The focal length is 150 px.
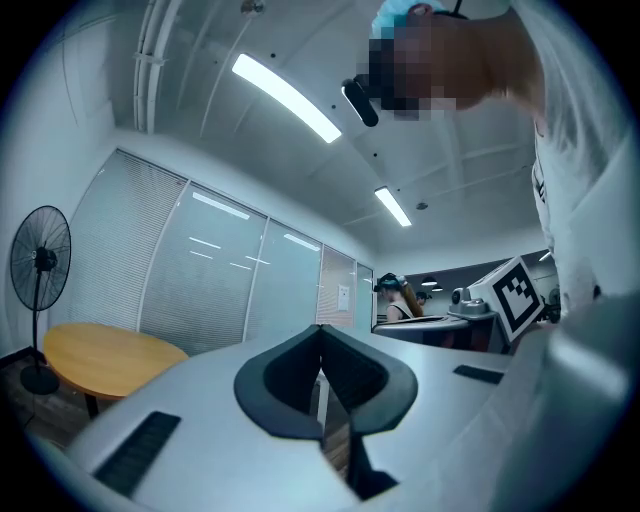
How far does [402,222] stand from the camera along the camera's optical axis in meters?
2.582

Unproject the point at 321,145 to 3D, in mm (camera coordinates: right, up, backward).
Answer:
(11, 1790, -2151)

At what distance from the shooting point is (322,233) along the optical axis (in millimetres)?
2749

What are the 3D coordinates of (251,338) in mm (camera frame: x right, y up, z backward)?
(-802, -969, -1531)

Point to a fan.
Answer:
[39, 263]

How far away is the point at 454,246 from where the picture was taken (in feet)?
9.213

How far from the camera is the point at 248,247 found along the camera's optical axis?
68.09 inches

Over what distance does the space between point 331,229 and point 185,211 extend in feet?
7.781

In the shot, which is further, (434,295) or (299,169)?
(434,295)

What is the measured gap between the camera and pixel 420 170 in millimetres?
2369

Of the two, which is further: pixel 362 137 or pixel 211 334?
pixel 362 137

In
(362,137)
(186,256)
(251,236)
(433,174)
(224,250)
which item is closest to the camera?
(186,256)

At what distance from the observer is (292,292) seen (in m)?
2.050

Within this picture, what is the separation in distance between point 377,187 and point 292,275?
2359 mm

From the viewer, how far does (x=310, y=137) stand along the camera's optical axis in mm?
2035

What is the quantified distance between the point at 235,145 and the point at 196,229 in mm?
1390

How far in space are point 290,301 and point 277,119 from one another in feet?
8.820

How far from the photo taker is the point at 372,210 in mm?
3439
